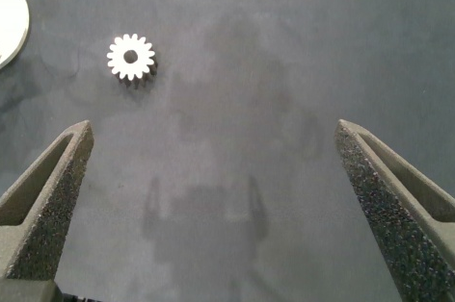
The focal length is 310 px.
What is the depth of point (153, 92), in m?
0.352
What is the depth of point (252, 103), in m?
0.346
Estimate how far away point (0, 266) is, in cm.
6.5
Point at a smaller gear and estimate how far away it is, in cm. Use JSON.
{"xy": [132, 62], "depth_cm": 34.2}
